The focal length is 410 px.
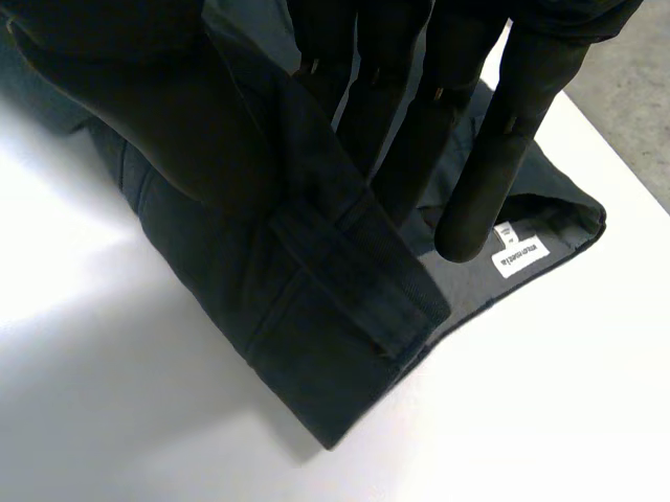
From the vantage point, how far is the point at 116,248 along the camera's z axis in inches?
7.10

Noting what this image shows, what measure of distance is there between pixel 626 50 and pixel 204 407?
71.2cm

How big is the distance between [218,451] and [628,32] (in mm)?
727

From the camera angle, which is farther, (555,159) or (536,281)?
(555,159)

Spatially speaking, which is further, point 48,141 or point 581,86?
point 581,86

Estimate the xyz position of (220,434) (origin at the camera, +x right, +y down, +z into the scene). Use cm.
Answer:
(-4.5, 7.6, 16.7)

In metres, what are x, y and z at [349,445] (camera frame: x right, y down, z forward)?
(0.008, 0.089, 0.185)

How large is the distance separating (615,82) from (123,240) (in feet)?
2.289

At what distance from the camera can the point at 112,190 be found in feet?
0.620

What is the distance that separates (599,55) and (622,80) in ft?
0.163

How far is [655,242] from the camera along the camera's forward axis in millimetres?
470

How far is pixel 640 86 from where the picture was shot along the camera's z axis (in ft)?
1.894

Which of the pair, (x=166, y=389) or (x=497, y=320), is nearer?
(x=166, y=389)

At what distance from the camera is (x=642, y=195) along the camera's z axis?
0.562 metres

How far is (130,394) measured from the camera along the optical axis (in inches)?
6.38

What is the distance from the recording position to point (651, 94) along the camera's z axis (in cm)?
56.9

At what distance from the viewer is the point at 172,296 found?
0.181m

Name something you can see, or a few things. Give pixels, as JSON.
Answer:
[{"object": "small white label", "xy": [520, 255]}, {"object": "waistband", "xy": [345, 282]}]
